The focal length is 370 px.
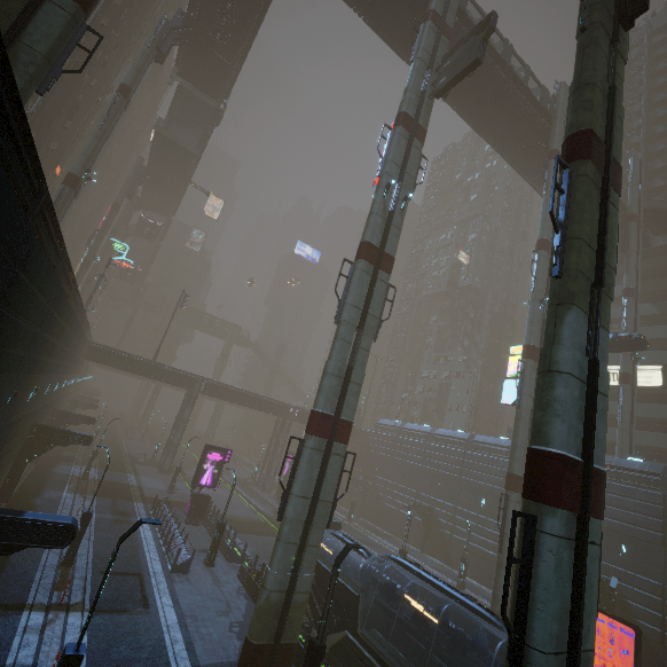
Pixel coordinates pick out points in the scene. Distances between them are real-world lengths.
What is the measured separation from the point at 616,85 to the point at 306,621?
2540 centimetres

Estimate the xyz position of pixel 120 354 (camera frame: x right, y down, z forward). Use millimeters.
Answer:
(-24289, 2420, 42512)

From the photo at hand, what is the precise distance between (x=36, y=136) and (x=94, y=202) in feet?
135

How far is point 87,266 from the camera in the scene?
1893 inches

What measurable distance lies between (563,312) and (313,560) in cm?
1405

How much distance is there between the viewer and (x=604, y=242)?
9.59 m

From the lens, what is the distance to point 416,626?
15156 mm

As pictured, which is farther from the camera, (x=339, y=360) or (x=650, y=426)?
(x=650, y=426)

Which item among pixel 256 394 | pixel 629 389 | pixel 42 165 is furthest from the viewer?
pixel 256 394

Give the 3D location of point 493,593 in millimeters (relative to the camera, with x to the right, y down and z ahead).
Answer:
(9732, 15734, 22370)

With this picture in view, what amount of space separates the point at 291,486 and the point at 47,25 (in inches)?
757

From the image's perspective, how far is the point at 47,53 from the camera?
41.0 feet

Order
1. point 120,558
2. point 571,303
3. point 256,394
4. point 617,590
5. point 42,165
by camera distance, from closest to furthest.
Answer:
1. point 571,303
2. point 120,558
3. point 617,590
4. point 42,165
5. point 256,394

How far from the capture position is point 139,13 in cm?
4428

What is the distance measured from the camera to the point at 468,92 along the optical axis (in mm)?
32451

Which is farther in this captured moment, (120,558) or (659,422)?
(659,422)

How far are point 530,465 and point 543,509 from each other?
2.90 ft

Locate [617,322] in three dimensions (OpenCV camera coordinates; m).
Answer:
(35.92, -1.38, 45.71)

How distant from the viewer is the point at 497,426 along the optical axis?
65.0 m

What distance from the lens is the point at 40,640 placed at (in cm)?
1332

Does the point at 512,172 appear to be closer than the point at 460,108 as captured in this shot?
No

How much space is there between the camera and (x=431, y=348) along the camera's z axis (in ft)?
242

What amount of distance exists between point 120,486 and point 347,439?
1109 inches
